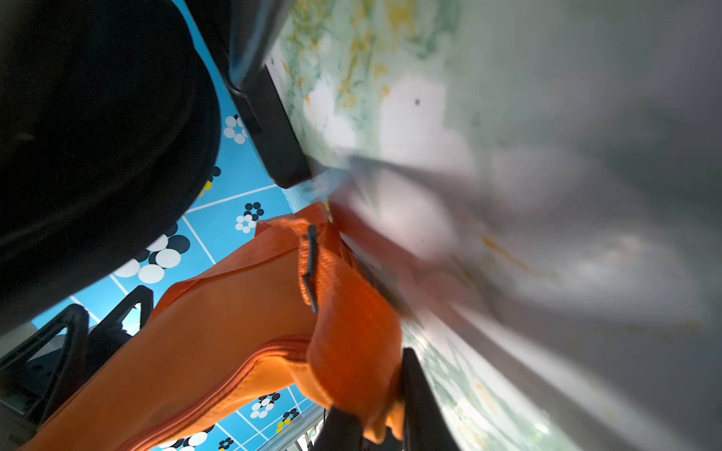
- pixel 545,404 depth value (mm): 66
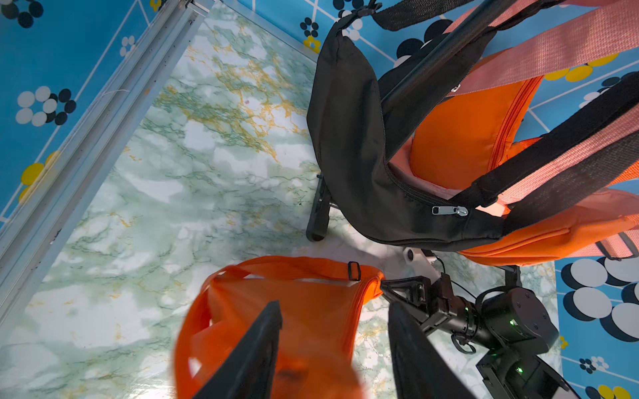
- pixel 322,54 depth value (mm): 263
